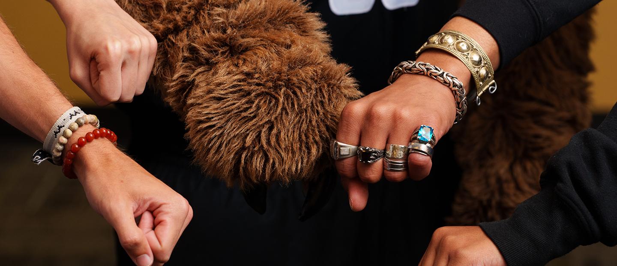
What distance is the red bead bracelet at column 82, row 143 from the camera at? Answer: 64.7 cm.
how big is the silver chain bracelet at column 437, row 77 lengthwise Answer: 6.5 cm.
